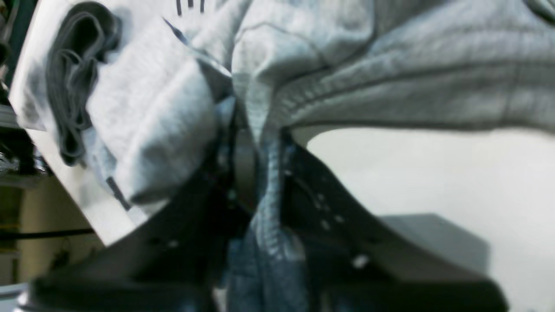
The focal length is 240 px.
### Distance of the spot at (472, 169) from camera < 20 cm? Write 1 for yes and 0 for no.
1

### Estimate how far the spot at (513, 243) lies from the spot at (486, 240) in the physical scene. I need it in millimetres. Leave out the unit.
7

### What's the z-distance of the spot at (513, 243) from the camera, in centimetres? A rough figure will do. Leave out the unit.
8

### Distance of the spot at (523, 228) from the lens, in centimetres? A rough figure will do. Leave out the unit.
8

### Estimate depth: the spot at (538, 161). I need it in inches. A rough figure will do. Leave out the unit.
3

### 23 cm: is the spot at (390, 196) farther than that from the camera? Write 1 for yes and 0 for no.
0

